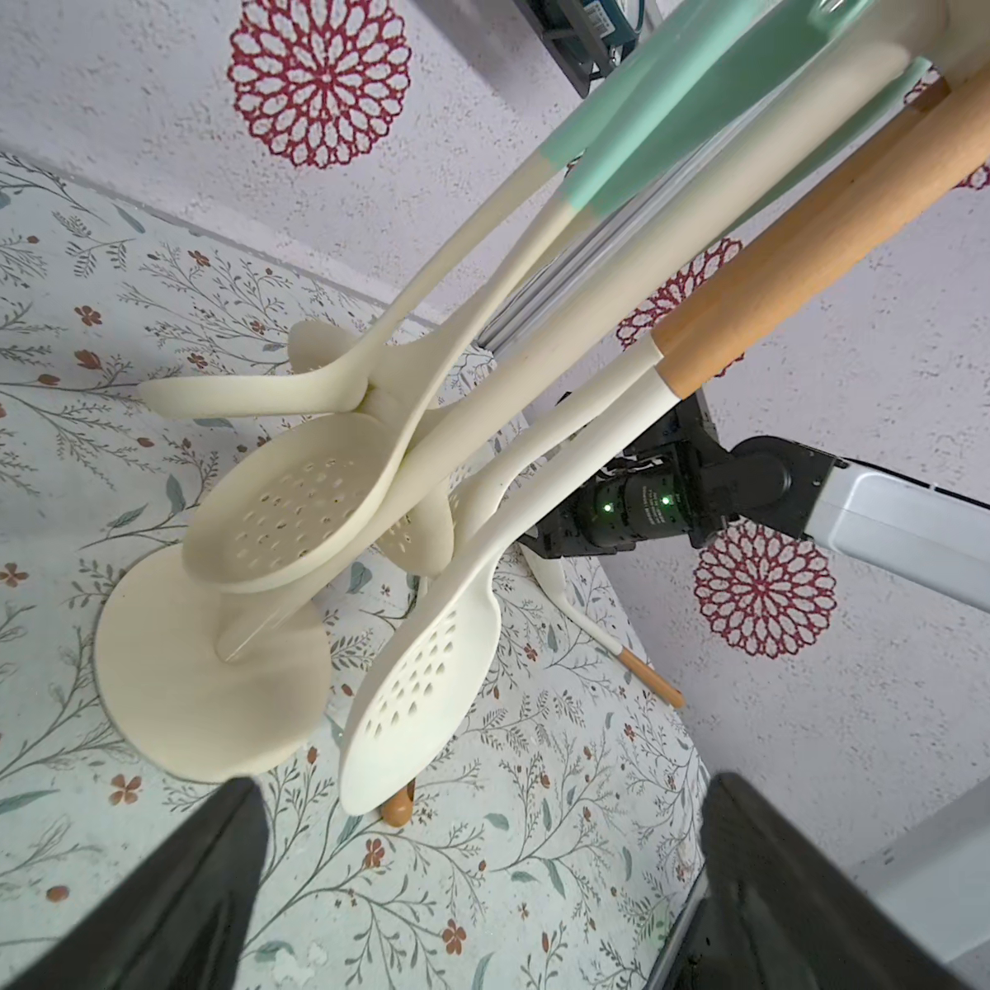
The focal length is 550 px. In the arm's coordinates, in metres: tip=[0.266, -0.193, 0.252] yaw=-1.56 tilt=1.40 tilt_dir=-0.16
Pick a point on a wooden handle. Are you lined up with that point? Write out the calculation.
Wooden handle: pixel (935, 146)
Going straight down, the gripper lands: below the picture
Offset right in the picture ≈ 0.036 m
Offset up in the picture ≈ 0.128 m
Picture right, in the arm's axes = (cos(yaw), sin(yaw)) = (cos(-1.56), sin(-1.56)) = (0.011, -1.000)
Picture up, in the arm's axes = (-sin(yaw), cos(yaw)) = (1.000, 0.011)
Move = offset right × picture right + offset up × picture up = 0.036 × (0.011, -1.000) + 0.128 × (1.000, 0.011) = (0.128, -0.035) m
Target = tip + move = (0.266, -0.193) + (0.128, -0.035) = (0.394, -0.228) m
Length of the move = √(0.128² + (-0.035)²) = 0.133 m
Lined up (within 0.02 m)? 0.133 ≥ 0.02, so no
